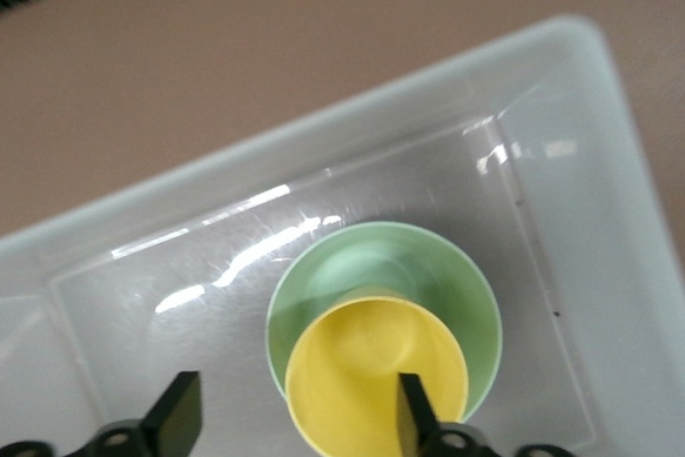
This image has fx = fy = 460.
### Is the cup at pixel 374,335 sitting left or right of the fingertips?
Right, no doubt.

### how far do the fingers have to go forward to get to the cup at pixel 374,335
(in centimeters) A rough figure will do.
11cm in the pointing direction.

